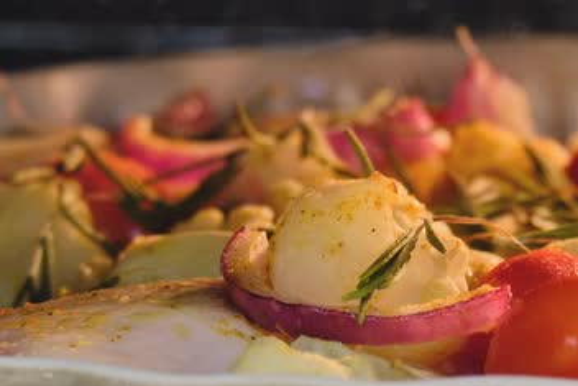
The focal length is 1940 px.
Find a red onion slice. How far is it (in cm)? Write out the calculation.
Pixel: (344, 321)
Edge pixels: (225, 284), (491, 327)
Apparent size = sqrt((491 - 225)**2 + (327 - 284)**2) = 269 px
Real size ~ 4.7 cm
Depth = focal length * real size / apparent size = 1940 * 4.7 / 269 = 33.9 cm
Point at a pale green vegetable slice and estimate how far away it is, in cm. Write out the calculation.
Pixel: (319, 360)
Edge pixels: (243, 353), (432, 375)
Apparent size = sqrt((432 - 243)**2 + (375 - 353)**2) = 190 px
Real size ~ 3.2 cm
Depth = focal length * real size / apparent size = 1940 * 3.2 / 190 = 32.7 cm
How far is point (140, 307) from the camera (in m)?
0.35
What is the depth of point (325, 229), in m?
0.34
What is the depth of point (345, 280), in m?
0.34
